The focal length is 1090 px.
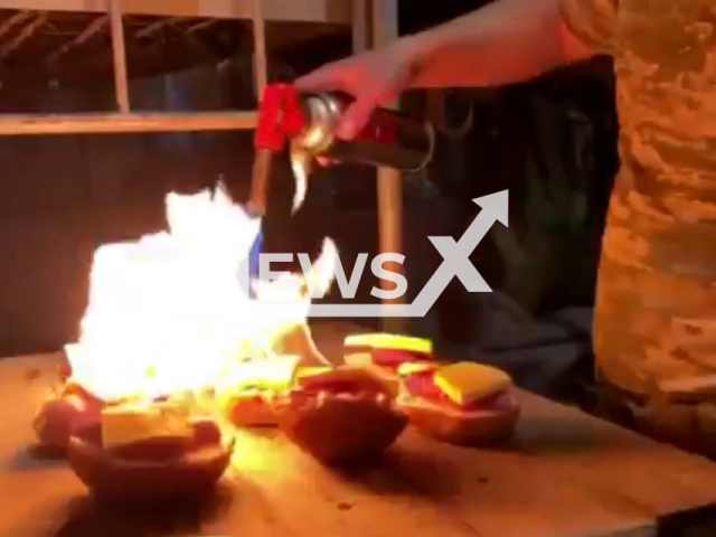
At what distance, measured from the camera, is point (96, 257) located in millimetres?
1008

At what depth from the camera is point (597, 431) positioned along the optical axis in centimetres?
80

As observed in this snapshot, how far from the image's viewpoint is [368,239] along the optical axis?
4.65 ft

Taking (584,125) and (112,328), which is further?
(584,125)

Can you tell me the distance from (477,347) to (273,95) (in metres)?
0.64

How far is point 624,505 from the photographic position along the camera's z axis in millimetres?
636

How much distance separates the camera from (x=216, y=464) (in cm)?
67

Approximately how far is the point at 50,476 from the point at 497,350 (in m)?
0.81

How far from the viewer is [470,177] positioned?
142 cm

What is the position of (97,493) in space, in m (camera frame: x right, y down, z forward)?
(-0.16, 0.14, 0.66)

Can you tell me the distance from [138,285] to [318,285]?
425mm

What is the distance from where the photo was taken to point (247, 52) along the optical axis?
1314mm

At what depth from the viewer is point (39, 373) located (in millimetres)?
1053

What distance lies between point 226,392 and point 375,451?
17 centimetres

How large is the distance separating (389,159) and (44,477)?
0.44 meters

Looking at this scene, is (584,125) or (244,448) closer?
(244,448)

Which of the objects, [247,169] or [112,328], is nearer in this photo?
[112,328]

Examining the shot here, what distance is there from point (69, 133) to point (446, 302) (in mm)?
525

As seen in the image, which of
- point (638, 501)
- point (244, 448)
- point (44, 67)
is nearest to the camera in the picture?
point (638, 501)

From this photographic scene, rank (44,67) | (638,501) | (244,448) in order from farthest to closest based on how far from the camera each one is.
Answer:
(44,67)
(244,448)
(638,501)

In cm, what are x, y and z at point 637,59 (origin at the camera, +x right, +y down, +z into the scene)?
(21, -16, 83)

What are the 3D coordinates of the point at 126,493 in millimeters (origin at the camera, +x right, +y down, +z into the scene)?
(-137, 134, 647)

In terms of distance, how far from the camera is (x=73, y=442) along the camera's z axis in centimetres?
66
